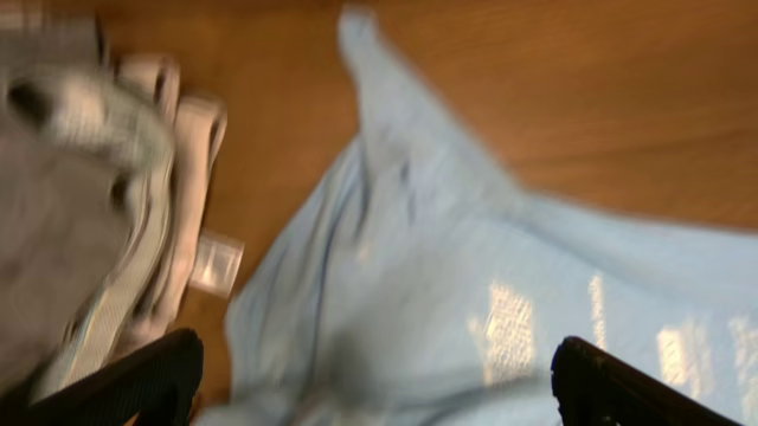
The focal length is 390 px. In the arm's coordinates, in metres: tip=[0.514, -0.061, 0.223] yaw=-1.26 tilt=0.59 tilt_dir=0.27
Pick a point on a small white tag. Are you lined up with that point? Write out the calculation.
Small white tag: pixel (219, 250)
Spot straight below the gripper: (371, 291)
Offset right in the picture ≈ -0.125 m
Offset up in the picture ≈ 0.032 m
Picture right, in the arm's axes = (cos(yaw), sin(yaw)) = (cos(-1.26), sin(-1.26)) = (0.306, -0.952)
Picture up, in the arm's axes = (-sin(yaw), cos(yaw)) = (0.952, 0.306)
Move = offset right · picture right + offset up · picture up = -0.125 · (0.306, -0.952) + 0.032 · (0.952, 0.306) = (-0.008, 0.129) m
Goal = tip + move = (0.514, -0.061) + (-0.008, 0.129) = (0.506, 0.068) m
Distance to move = √((-0.008)² + 0.129²) = 0.129 m
Lined up (within 0.02 m)? 0.129 ≥ 0.02, so no
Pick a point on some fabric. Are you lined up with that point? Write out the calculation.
Fabric: pixel (435, 271)
Spot straight below the gripper: (371, 291)
Offset right in the picture ≈ 0.054 m
Offset up in the picture ≈ 0.016 m
Picture right, in the arm's axes = (cos(yaw), sin(yaw)) = (cos(-1.26), sin(-1.26)) = (0.306, -0.952)
Picture up, in the arm's axes = (-sin(yaw), cos(yaw)) = (0.952, 0.306)
Move = offset right · picture right + offset up · picture up = 0.054 · (0.306, -0.952) + 0.016 · (0.952, 0.306) = (0.032, -0.047) m
Goal = tip + move = (0.514, -0.061) + (0.032, -0.047) = (0.546, -0.108) m
Distance to move = √(0.032² + (-0.047)²) = 0.057 m
Lined up (within 0.02 m)? 0.057 ≥ 0.02, so no
